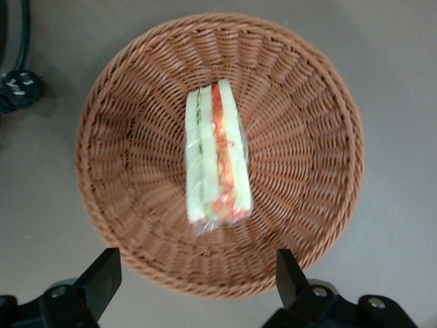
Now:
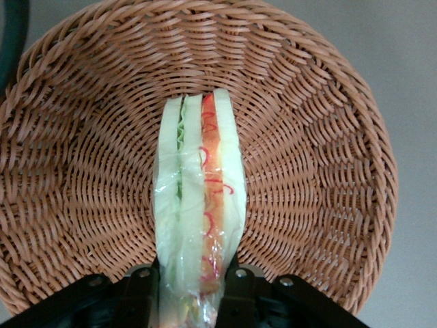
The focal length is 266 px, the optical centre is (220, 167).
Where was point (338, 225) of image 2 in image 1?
[327, 163]
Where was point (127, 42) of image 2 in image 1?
[158, 58]
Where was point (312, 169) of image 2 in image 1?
[302, 125]
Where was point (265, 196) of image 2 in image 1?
[270, 150]
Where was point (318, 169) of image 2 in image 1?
[307, 125]
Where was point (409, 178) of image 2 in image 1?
[382, 121]
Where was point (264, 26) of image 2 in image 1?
[247, 30]
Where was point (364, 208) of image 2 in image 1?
[341, 146]
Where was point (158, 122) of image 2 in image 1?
[185, 110]
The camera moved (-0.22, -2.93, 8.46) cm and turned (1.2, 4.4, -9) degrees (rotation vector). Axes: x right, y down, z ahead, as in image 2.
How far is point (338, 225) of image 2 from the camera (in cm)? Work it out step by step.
Match in image 1: (327, 163)
Lens distortion: small
Corrected for the turn = (327, 163) rotated by (-1.2, -4.4, 9) degrees = (303, 183)
Parallax in y = 183 - 225 = -42 px
Pixels from centre = 183 - 167 = 16 px
Depth = (focal length * move down - pixels from centre * move ahead) / parallax = (266 * (-2.93) - 16 * 8.46) / (-42) = (-779.38 - 135.36) / (-42) = -914.74 / (-42) = 21.8 cm
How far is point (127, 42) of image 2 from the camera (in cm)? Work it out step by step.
Match in image 1: (158, 58)
Lens distortion: small
Corrected for the turn = (158, 58) rotated by (-1.2, -4.4, 9) degrees = (155, 52)
Parallax in x = 155 - 127 = 28 px
Pixels from centre = 155 - 220 = -65 px
Depth = (focal length * move right - pixels from centre * move ahead) / parallax = (266 * (-0.22) - (-65) * 8.46) / 28 = (-58.52 - (-549.9)) / 28 = 491.38 / 28 = 17.5 cm
